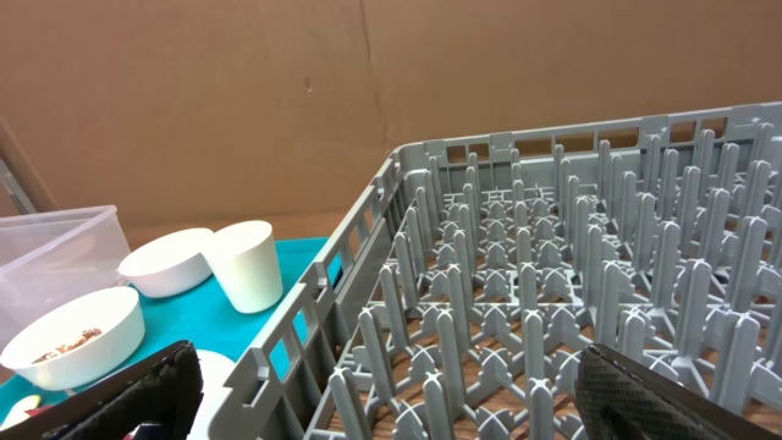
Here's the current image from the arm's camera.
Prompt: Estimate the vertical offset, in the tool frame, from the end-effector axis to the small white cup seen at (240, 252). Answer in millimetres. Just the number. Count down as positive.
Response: 124

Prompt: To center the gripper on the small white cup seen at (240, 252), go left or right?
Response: left

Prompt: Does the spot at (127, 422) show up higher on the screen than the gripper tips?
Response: no

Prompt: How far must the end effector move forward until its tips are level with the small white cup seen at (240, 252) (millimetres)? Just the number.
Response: 273

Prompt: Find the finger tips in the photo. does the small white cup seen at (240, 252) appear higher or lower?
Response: higher

